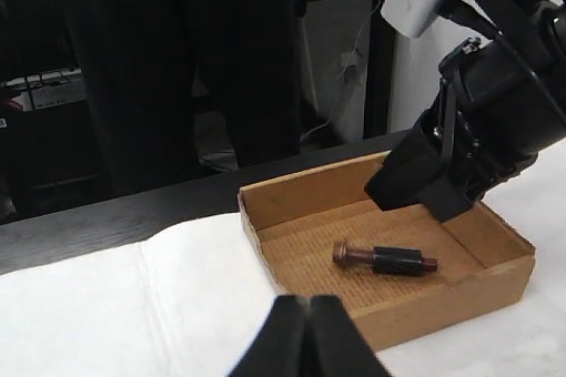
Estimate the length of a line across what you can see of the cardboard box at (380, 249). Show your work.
Physical span: about 16.8 cm
Edges: (273, 278), (500, 218)
Apparent span = sqrt((500 - 273)^2 + (278 - 218)^2) = 235 px
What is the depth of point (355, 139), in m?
1.77
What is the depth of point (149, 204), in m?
0.49
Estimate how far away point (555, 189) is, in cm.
48.2
